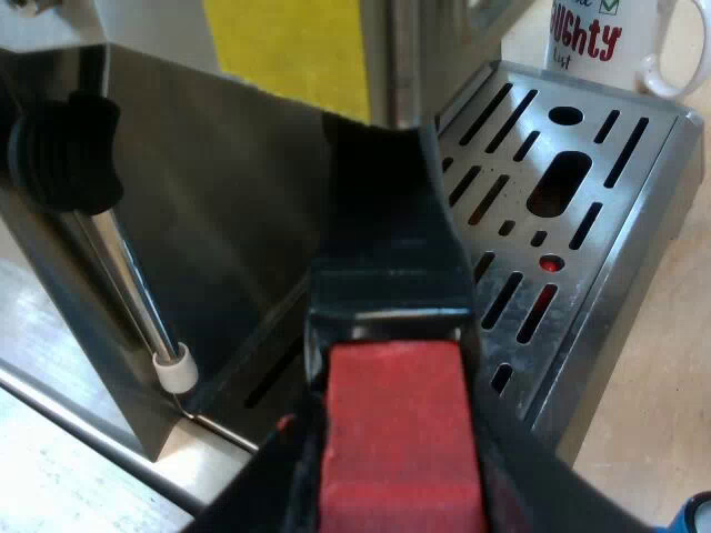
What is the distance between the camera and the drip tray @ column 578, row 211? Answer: That's 12.7 in.
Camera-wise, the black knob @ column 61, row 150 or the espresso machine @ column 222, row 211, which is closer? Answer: It looks like the black knob is nearer.
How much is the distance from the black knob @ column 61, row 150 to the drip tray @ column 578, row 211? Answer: About 9.4 in.
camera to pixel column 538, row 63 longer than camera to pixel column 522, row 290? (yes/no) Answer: yes
